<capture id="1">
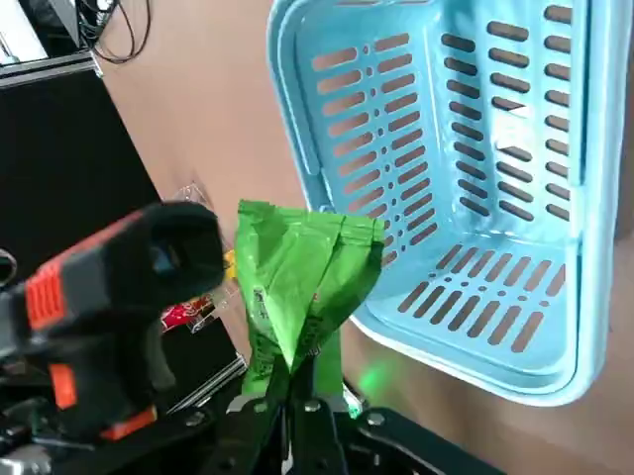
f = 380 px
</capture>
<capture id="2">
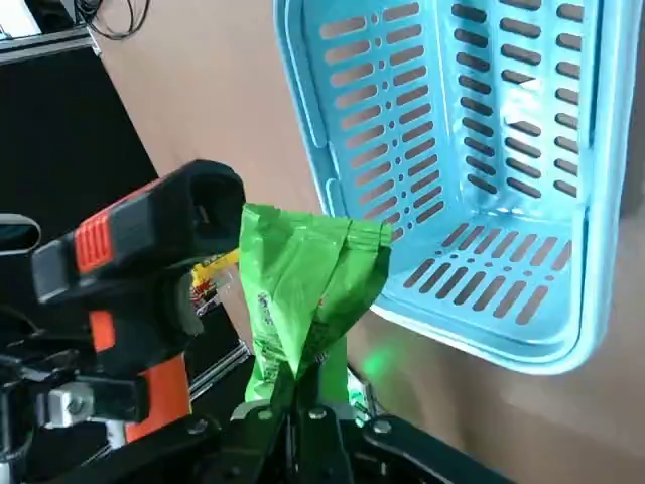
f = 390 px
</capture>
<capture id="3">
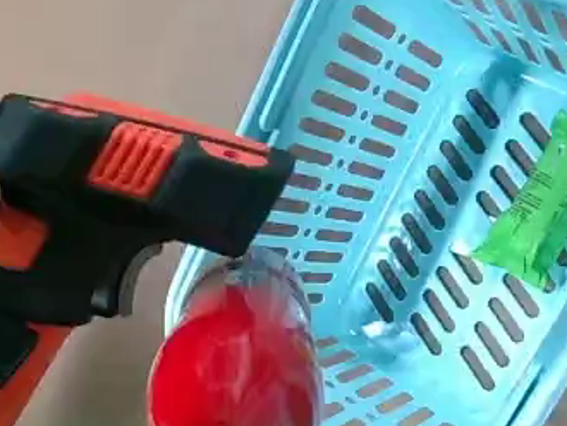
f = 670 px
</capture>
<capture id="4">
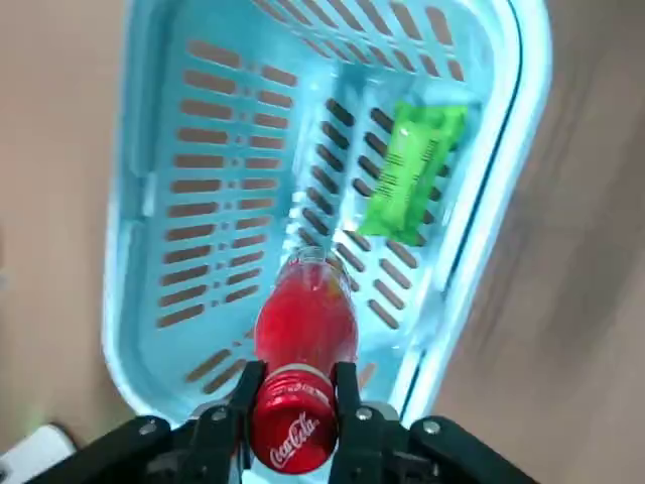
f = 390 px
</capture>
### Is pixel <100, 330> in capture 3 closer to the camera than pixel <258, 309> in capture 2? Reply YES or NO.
NO.

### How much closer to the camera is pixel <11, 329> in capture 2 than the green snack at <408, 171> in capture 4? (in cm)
7 centimeters.

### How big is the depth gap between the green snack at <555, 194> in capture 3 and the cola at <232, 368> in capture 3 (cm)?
28 centimeters.

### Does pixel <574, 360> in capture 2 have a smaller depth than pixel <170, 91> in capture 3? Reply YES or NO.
YES.

